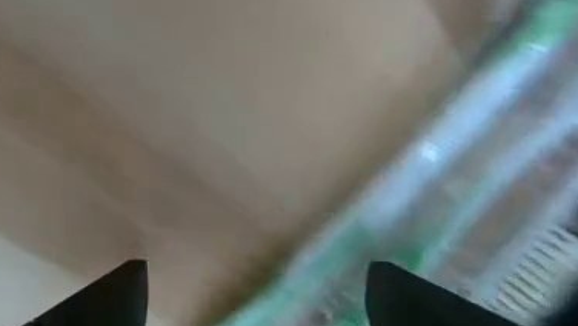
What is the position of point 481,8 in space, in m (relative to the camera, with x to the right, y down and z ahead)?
(0.034, -0.028, 0.098)

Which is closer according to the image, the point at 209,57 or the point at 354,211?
the point at 209,57

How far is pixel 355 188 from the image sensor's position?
4.46 inches

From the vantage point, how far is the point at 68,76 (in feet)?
0.259

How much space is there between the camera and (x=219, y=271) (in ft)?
0.375

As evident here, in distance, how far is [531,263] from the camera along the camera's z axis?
0.430ft

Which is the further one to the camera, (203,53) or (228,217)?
(228,217)

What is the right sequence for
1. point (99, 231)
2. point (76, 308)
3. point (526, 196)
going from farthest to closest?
1. point (526, 196)
2. point (99, 231)
3. point (76, 308)

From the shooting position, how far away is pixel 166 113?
8.9 cm

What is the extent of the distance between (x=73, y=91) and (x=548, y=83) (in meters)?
0.091

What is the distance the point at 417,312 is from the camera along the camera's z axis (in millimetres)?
87

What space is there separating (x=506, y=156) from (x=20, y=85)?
9.7 centimetres

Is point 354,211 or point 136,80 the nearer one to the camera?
point 136,80

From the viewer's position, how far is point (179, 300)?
0.380ft

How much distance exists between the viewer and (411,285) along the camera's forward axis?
0.095 m

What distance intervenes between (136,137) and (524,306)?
108mm

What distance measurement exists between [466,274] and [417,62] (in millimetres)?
57

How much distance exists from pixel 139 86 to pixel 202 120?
0.044ft

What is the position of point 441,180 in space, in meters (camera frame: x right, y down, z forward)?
(0.032, 0.004, 0.114)

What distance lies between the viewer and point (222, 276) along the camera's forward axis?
0.379ft

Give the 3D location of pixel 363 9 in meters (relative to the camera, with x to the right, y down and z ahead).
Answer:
(0.012, -0.026, 0.091)

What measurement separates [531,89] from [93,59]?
0.275ft

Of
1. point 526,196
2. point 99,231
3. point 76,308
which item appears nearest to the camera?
point 76,308
